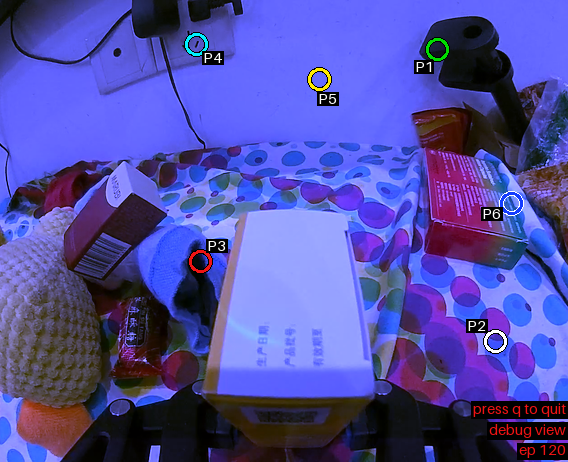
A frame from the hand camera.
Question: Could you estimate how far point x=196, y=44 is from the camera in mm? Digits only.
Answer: 227

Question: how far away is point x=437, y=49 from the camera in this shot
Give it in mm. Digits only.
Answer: 180

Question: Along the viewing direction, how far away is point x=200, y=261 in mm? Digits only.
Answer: 113

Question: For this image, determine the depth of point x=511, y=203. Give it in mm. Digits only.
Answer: 154

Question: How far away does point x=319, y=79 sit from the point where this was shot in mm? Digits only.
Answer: 259

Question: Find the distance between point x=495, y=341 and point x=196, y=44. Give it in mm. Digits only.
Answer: 345

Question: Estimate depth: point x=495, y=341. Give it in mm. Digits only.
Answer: 114

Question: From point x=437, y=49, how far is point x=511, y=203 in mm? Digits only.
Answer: 147

